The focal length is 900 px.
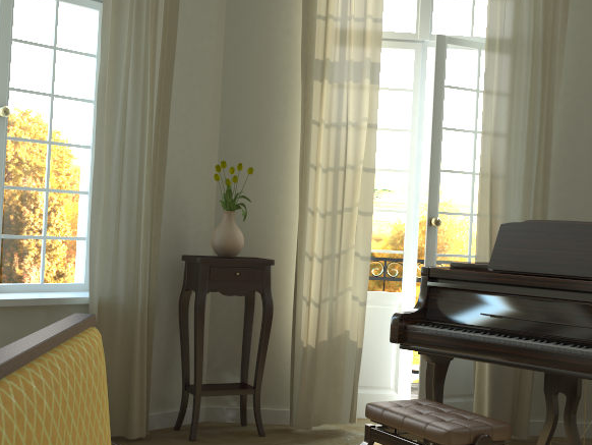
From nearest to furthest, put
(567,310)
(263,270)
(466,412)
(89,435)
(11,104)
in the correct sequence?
(89,435) → (466,412) → (567,310) → (11,104) → (263,270)

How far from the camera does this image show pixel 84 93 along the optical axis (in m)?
5.69

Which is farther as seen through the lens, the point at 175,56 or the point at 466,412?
the point at 175,56

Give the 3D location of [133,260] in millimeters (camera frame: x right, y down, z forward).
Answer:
(-966, 224, 5387)

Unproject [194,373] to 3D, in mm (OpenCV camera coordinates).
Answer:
(-621, 924, 5557)

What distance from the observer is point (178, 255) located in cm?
588

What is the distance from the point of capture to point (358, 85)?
5940mm

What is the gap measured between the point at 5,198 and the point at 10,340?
2.82 feet

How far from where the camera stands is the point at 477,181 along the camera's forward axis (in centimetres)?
632

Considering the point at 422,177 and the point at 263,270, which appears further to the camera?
the point at 422,177

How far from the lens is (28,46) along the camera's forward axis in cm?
540

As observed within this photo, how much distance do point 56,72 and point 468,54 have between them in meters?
2.78

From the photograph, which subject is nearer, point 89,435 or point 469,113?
point 89,435

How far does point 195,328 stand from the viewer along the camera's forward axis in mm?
5515

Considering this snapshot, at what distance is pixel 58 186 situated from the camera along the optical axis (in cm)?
558

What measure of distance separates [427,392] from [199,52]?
265cm

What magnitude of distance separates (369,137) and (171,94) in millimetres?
1334

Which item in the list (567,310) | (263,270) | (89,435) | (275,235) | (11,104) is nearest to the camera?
(89,435)

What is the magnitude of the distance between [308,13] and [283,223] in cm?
140

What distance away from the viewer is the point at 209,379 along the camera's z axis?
6089 mm

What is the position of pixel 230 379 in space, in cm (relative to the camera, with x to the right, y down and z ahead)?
(-44, 106, 609)

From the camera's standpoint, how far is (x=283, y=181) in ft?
20.0

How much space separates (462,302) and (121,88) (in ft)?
7.61
